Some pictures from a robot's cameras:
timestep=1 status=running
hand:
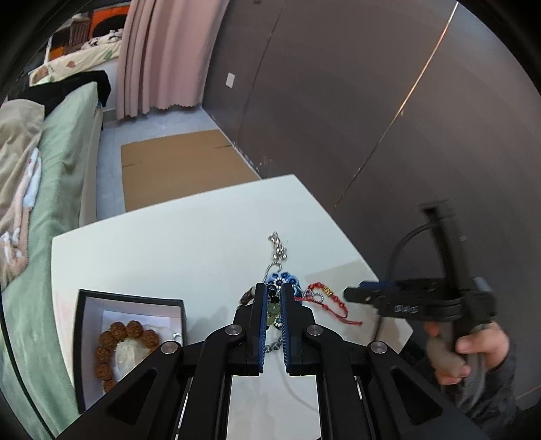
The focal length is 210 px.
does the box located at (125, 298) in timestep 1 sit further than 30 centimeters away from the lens Nope.
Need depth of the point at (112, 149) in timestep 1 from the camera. 88.9 centimeters.
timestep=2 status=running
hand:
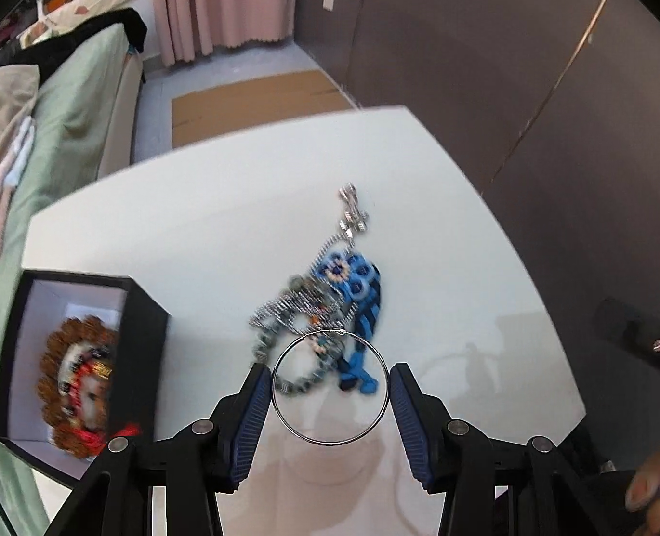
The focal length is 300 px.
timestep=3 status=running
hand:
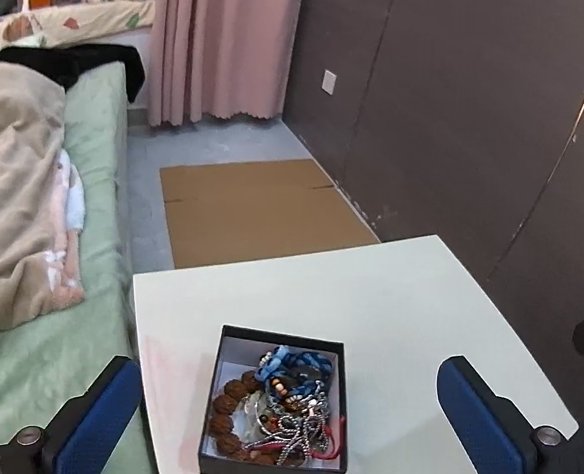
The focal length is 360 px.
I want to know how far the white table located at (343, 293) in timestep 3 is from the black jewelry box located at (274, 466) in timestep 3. 24.2 centimeters.
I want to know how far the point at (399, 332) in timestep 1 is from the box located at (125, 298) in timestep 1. 35.3 centimeters.
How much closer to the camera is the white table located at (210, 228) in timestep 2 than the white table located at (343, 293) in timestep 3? 21.2 centimeters.
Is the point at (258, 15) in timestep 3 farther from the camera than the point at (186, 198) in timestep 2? Yep.
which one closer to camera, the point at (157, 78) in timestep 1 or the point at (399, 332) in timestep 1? The point at (399, 332) in timestep 1.
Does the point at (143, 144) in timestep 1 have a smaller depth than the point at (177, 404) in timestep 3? Nope.
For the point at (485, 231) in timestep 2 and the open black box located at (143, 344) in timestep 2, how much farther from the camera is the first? 9.3 centimeters.
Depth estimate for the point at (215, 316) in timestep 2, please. 17.7 centimeters.
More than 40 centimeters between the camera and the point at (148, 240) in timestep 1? Nope.
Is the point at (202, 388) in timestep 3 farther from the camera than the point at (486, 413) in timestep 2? Yep.
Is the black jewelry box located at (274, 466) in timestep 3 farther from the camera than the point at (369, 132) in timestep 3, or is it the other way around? The point at (369, 132) in timestep 3.
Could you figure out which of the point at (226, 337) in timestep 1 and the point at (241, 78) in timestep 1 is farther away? The point at (241, 78) in timestep 1.
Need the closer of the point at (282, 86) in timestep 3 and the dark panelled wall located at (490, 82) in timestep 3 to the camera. The dark panelled wall located at (490, 82) in timestep 3.
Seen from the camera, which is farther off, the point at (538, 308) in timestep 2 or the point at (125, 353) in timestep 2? The point at (538, 308) in timestep 2.
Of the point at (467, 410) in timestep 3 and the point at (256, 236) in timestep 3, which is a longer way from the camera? The point at (256, 236) in timestep 3.
